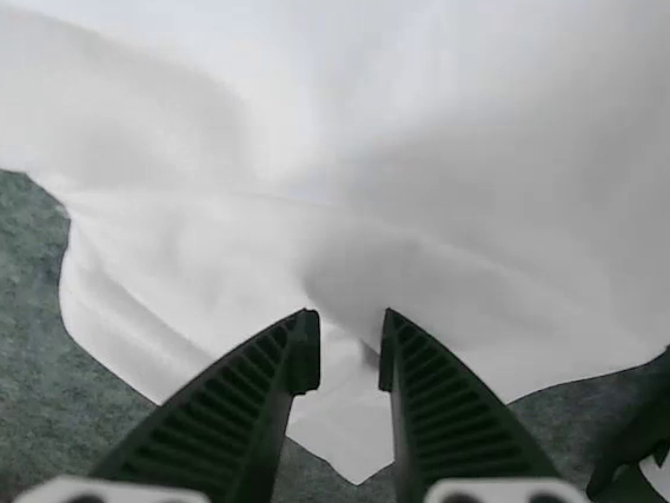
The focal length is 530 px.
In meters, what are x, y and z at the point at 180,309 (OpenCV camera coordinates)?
(-0.040, 0.015, 0.139)

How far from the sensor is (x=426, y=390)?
10.0cm

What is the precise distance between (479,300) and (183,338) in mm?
78

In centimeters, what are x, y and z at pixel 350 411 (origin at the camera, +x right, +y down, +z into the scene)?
(0.5, 4.8, 16.1)

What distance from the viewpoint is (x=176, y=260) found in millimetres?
133

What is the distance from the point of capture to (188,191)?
12.8 centimetres

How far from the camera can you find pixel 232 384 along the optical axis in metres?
0.10

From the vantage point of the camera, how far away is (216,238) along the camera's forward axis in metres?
0.13

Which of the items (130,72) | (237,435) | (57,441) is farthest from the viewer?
(57,441)

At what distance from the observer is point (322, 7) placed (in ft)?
0.34

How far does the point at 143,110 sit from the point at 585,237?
0.11m

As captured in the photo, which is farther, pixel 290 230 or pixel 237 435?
pixel 290 230

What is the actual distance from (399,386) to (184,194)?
0.223 feet

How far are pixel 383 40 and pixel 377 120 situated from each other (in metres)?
0.02

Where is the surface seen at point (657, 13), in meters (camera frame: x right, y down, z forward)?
(0.061, -0.045, 0.100)

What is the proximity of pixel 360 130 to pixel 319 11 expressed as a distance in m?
0.03

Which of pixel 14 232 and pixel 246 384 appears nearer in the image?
pixel 246 384

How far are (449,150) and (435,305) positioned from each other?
0.137 ft

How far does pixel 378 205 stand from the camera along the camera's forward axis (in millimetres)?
125

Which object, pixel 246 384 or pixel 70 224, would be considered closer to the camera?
pixel 246 384

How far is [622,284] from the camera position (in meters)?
0.13

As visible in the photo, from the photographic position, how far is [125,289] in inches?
5.49

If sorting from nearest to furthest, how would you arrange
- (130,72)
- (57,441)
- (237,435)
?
(237,435) → (130,72) → (57,441)
